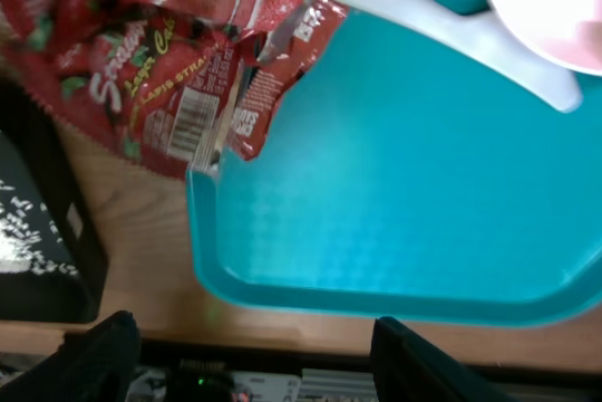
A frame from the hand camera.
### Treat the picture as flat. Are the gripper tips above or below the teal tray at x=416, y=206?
below

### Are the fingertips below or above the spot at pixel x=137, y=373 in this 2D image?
above

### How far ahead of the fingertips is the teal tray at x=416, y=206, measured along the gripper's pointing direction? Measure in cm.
14.1

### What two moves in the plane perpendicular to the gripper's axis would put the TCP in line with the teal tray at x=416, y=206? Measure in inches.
4.2 to the right / 1.4 down

